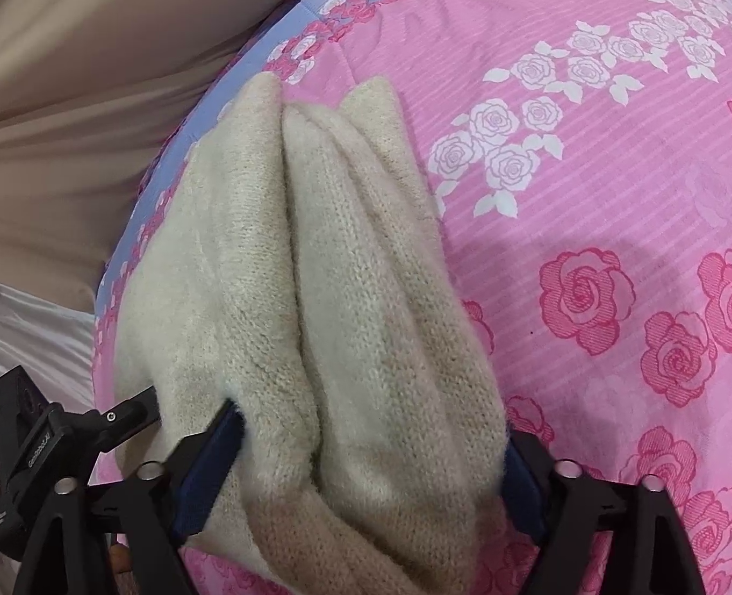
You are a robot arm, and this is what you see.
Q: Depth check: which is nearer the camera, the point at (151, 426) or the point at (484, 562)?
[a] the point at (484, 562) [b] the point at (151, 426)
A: [a] the point at (484, 562)
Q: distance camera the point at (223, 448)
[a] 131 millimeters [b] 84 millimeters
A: [b] 84 millimeters
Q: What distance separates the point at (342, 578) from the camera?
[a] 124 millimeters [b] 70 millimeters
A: [b] 70 millimeters
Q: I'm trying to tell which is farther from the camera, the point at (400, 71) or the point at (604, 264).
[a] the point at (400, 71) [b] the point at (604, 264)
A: [a] the point at (400, 71)
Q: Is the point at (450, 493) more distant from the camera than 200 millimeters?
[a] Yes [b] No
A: [b] No
